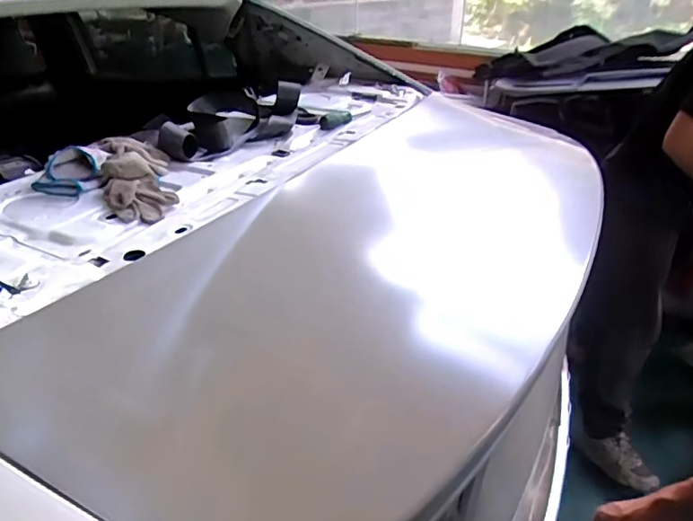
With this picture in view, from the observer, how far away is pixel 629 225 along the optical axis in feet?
4.300

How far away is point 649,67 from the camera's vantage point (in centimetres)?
206.7

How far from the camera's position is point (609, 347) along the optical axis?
1501 mm

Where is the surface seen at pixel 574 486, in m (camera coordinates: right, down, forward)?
(0.627, 0.622, 1.432)

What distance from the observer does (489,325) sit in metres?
1.772

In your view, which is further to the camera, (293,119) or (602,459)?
(602,459)

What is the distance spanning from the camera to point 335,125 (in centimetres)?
107.8

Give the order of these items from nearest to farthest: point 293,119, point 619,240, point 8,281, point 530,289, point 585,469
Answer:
point 8,281 → point 293,119 → point 619,240 → point 585,469 → point 530,289

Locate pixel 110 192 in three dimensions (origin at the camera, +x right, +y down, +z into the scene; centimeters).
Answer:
(-32.1, -9.2, 70.9)

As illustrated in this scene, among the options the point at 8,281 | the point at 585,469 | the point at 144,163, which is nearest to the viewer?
the point at 8,281

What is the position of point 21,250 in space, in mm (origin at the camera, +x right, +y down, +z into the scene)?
(-385, -12, 615)

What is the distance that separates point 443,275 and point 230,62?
1.068m

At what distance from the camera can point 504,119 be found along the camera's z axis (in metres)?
1.307

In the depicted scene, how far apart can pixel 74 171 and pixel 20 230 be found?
0.156 metres

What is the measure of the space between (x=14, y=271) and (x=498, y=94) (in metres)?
2.234

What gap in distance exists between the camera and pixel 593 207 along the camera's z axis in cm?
144.2

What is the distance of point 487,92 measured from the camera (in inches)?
94.93

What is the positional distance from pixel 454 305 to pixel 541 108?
3.184 ft

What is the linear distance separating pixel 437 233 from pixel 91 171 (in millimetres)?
968

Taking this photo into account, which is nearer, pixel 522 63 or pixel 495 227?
pixel 495 227

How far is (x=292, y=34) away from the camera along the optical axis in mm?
1614

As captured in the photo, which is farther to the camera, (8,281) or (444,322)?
(444,322)

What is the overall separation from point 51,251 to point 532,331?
1.524 meters
